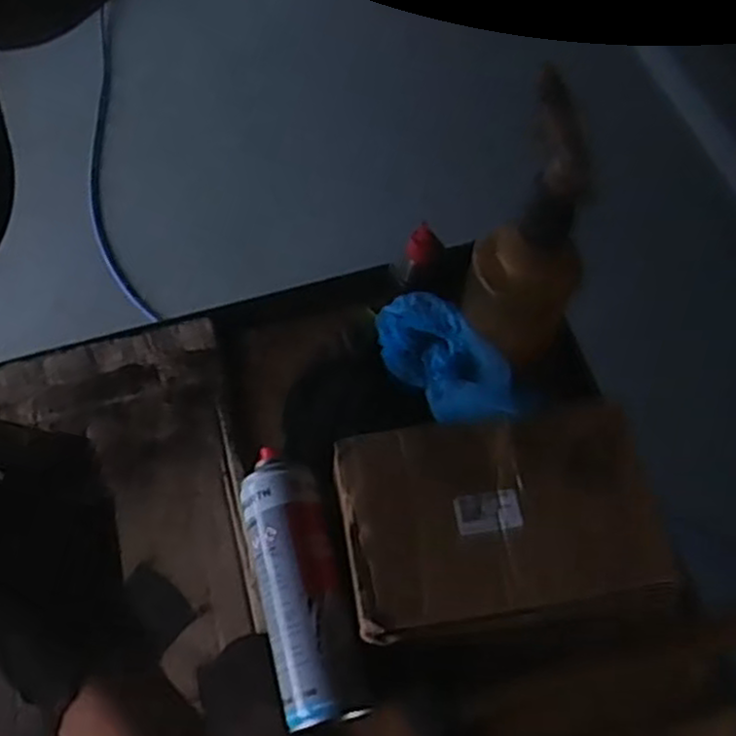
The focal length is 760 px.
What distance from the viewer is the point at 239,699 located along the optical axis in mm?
575

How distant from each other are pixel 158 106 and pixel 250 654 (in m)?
1.592

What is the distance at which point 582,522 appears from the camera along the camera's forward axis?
1.937 ft

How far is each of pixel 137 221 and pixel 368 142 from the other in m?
0.645

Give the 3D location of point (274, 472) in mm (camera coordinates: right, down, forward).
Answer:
(-76, 85, 616)

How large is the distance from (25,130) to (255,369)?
1.334m

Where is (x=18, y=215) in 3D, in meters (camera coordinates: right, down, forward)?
(-0.815, -0.356, 1.769)

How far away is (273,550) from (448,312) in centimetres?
25.0

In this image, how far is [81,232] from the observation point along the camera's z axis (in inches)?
69.99

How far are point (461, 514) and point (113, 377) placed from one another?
1.153 ft

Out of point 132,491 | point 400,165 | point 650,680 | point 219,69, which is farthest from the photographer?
point 219,69

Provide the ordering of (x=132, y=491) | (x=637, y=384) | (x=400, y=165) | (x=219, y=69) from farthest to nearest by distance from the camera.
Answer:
(x=219, y=69) → (x=400, y=165) → (x=637, y=384) → (x=132, y=491)

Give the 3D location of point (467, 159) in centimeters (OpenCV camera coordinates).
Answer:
(19.9, -41.7, 151.3)

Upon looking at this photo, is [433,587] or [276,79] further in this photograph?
[276,79]

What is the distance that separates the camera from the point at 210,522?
65.8cm

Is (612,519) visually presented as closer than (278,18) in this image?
Yes

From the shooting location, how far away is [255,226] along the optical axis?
71.03 inches

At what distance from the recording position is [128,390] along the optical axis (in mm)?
714

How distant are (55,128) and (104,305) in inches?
16.94

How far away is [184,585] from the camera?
631 millimetres

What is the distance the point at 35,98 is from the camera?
176.6cm

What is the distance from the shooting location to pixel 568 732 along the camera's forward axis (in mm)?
539
